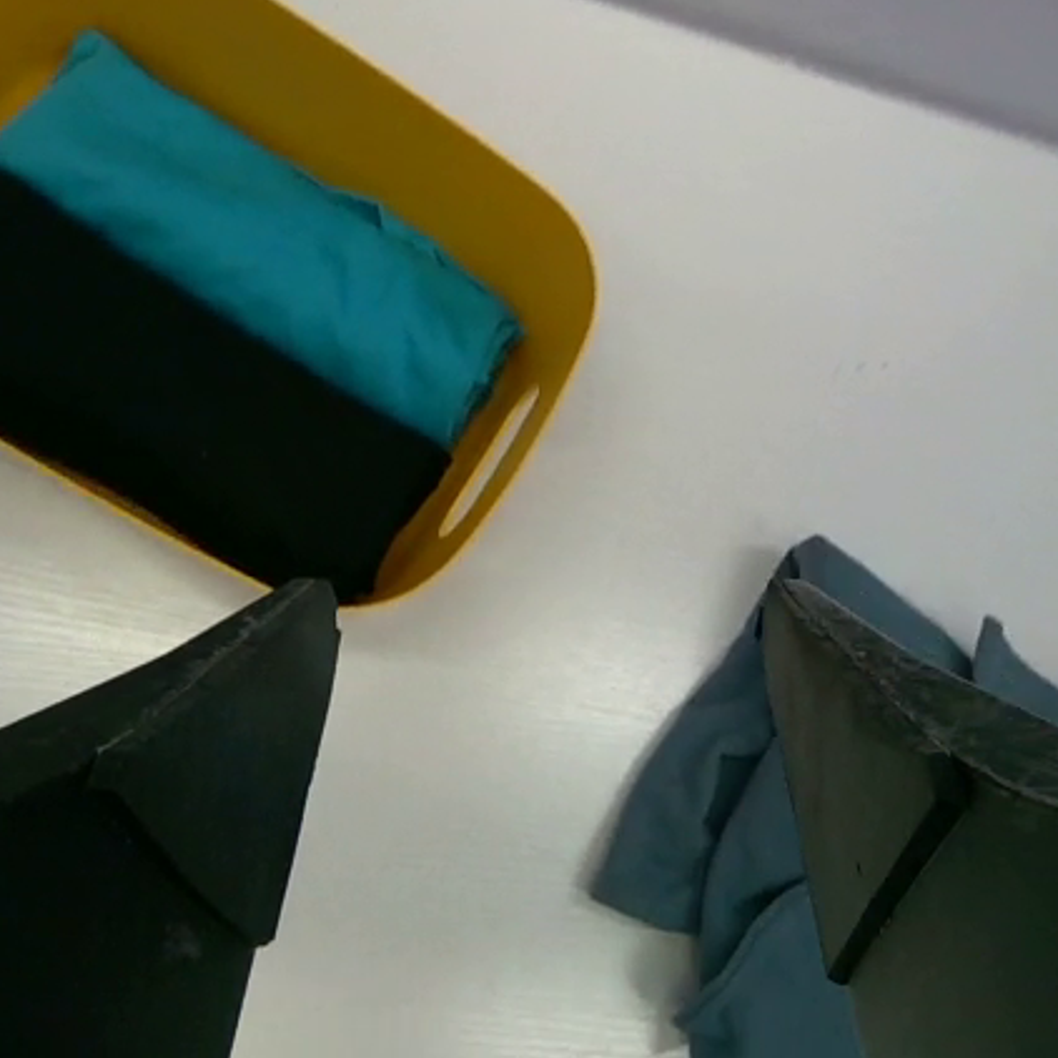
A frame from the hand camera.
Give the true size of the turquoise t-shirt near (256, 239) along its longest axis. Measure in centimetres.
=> 23.7 cm
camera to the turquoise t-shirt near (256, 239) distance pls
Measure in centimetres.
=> 44.5 cm
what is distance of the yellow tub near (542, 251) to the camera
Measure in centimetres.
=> 43.8 cm
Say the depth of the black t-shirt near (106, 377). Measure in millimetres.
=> 406 mm
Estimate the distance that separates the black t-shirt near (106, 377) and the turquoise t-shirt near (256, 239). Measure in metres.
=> 0.092 m
